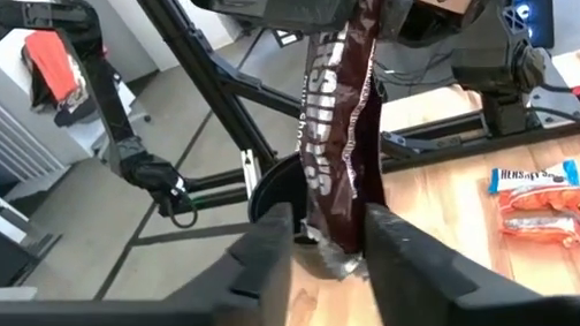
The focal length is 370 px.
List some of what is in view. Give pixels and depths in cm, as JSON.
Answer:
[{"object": "dark brown wrapped candy", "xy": [337, 129], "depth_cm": 10.2}]

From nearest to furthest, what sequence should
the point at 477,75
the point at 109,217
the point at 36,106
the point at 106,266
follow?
the point at 477,75
the point at 106,266
the point at 109,217
the point at 36,106

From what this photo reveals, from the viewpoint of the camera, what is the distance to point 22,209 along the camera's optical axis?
3.713m

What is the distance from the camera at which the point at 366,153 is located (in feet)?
0.353

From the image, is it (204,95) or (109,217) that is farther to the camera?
(109,217)

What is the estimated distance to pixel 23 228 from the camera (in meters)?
3.153

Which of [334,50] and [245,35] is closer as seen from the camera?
[334,50]

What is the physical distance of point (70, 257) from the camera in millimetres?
2579

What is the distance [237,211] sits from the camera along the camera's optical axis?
2.106 meters

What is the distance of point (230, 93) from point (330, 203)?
17.41 inches

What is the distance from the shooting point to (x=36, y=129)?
3539 mm

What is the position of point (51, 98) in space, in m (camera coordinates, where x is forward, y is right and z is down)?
(3.441, -2.177, -0.588)

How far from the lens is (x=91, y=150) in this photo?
12.123ft

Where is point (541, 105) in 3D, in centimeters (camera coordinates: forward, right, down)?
(46.8, 32.4, -7.4)

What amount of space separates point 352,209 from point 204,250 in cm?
197.9

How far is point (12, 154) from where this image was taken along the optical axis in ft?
11.924

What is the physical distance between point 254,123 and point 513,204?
0.363 metres

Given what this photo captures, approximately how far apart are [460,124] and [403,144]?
0.305 feet
